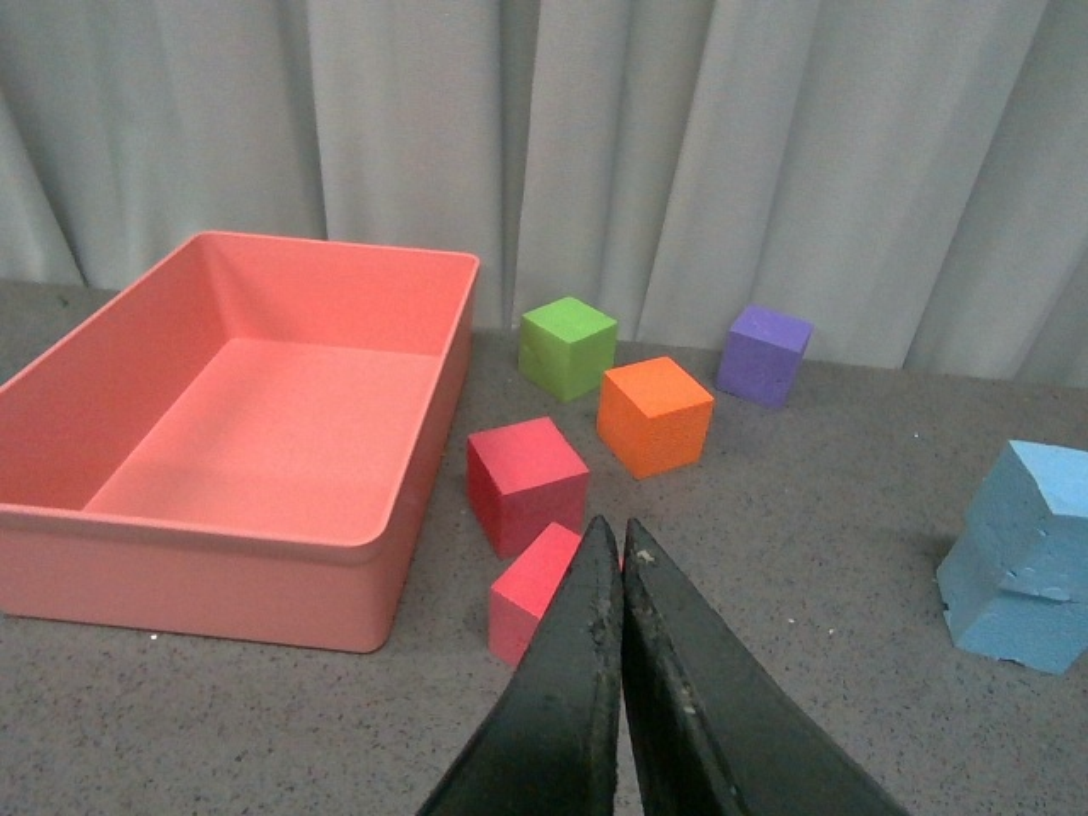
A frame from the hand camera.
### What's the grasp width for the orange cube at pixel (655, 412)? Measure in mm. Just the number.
92

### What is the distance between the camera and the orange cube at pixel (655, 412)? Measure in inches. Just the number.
19

